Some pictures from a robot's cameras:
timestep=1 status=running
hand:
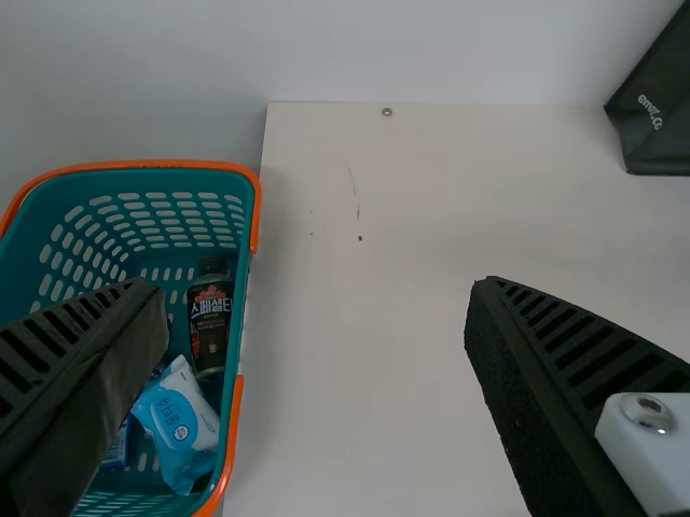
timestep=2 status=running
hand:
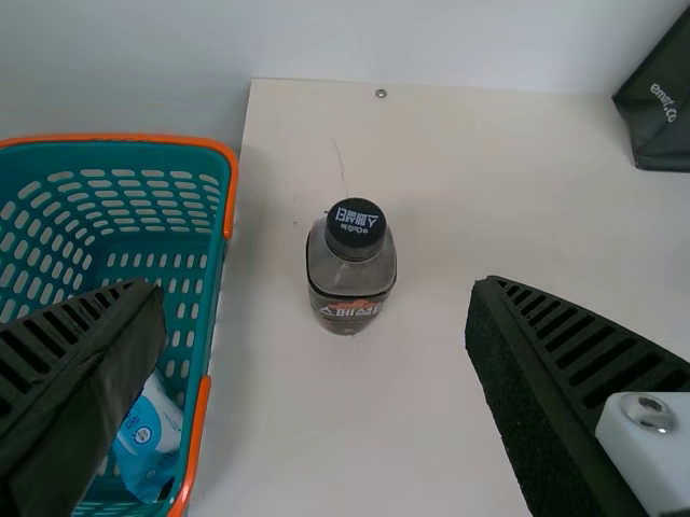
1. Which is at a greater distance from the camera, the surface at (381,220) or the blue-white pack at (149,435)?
the blue-white pack at (149,435)
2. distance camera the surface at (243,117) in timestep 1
62.3cm
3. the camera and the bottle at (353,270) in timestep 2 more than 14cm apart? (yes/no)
yes
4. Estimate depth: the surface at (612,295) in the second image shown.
43.9cm
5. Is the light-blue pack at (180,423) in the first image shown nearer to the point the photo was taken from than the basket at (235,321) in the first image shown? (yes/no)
no
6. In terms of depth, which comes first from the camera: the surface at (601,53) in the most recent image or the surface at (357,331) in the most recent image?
the surface at (357,331) in the most recent image
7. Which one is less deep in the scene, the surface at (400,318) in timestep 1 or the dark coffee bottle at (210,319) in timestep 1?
the surface at (400,318) in timestep 1
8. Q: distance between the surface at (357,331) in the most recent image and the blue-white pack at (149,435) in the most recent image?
24.7cm
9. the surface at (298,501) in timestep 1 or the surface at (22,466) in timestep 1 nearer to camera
the surface at (22,466) in timestep 1
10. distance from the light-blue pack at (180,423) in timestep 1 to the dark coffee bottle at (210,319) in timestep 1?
12.5cm
